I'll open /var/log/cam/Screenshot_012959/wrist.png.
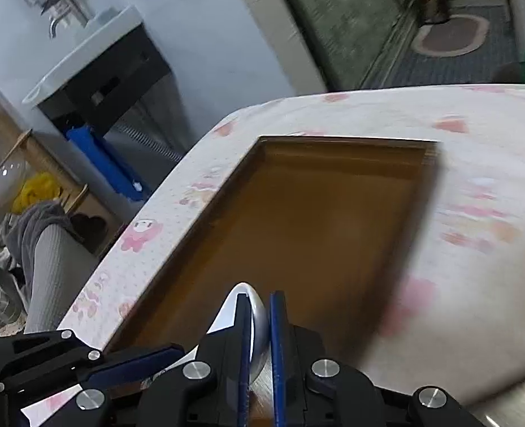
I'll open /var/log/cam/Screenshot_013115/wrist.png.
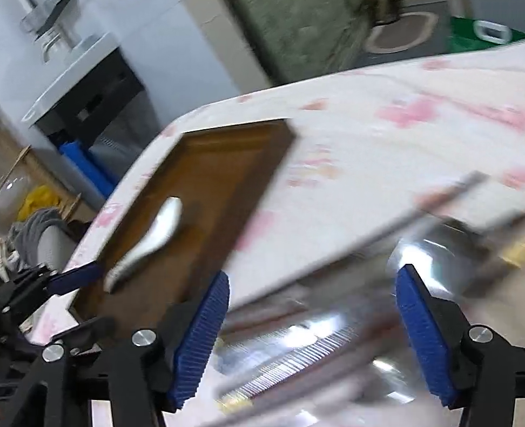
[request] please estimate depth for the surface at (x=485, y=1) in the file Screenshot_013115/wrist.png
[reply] 0.567 m
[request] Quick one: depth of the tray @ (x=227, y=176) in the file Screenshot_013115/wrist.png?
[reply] 0.349 m
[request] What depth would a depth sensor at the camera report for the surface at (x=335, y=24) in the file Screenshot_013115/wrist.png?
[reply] 1.481 m
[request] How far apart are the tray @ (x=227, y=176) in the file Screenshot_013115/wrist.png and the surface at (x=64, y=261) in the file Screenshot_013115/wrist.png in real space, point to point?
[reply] 0.649 m
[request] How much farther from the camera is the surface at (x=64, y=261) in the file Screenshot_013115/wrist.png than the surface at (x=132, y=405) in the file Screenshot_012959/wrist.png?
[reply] 0.677 m
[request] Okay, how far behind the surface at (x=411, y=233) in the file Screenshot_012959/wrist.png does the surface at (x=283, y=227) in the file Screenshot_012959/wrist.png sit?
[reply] 0.051 m
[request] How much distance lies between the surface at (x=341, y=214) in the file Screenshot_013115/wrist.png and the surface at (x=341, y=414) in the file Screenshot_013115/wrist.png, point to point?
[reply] 0.146 m
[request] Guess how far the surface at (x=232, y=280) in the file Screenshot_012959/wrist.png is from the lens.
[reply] 0.261 m
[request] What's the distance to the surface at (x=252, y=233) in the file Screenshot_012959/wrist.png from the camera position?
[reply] 0.284 m
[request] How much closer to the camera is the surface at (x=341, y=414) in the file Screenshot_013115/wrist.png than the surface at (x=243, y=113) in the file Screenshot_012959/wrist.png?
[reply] 0.293 m
